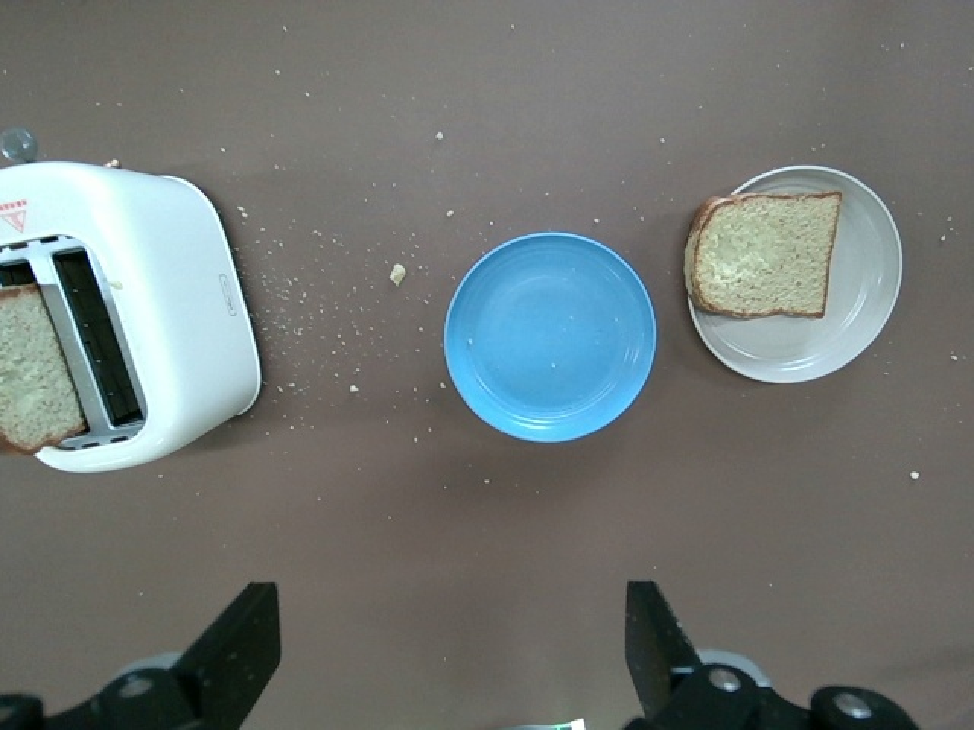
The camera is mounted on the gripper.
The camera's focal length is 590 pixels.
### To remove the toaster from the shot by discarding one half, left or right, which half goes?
left

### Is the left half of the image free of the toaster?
no

